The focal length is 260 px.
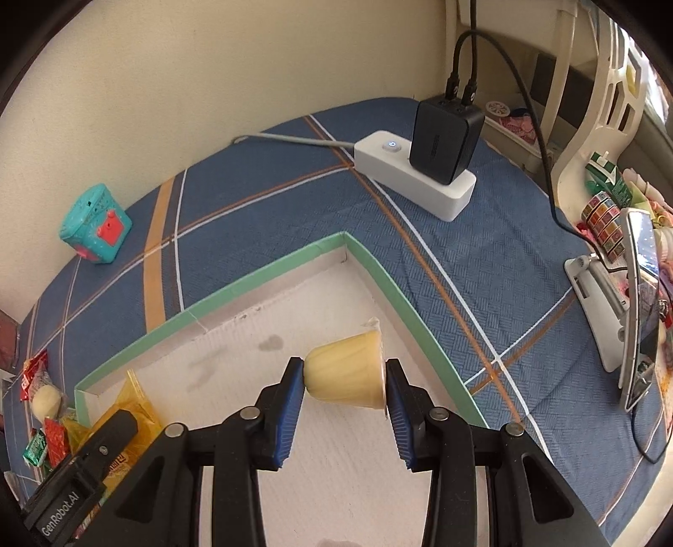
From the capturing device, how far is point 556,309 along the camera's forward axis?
0.153 m

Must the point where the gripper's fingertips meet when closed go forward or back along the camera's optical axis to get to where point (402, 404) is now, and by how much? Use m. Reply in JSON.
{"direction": "back", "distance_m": 0.046}

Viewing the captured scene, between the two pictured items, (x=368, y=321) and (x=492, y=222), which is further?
(x=492, y=222)

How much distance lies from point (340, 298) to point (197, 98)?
32.1 cm

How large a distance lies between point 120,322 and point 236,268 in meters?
0.141

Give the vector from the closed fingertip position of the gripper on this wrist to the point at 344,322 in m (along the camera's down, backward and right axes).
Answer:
(-0.020, -0.037, 0.001)

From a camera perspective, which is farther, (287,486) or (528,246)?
(528,246)

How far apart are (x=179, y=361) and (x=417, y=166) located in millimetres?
240

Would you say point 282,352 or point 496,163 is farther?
point 496,163

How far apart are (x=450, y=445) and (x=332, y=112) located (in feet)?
1.313

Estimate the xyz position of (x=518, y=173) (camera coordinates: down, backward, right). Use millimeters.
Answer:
(-143, -225, 208)

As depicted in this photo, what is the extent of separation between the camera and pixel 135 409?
0.117m

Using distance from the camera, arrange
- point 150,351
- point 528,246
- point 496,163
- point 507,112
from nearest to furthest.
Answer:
point 150,351 → point 528,246 → point 496,163 → point 507,112

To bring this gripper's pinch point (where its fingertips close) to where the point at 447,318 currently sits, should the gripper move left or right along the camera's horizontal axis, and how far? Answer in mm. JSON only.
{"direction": "right", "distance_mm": 70}

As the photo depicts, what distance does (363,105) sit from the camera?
1.036 ft

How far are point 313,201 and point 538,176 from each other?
1.041ft

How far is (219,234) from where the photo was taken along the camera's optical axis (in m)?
0.211

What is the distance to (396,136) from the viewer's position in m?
0.217

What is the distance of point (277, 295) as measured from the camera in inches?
7.03

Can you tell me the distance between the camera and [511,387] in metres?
0.134

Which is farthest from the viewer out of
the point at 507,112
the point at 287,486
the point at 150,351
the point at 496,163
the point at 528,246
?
the point at 507,112

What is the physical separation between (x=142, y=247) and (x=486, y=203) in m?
0.359

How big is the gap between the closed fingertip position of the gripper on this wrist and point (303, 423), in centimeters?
4.7

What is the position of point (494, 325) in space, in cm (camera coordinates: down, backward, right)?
(2.0, -15.5, 10.6)

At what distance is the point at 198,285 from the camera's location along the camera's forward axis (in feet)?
0.623

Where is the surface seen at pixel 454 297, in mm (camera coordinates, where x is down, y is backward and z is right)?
(1, -167, 79)

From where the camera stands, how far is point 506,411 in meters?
0.128
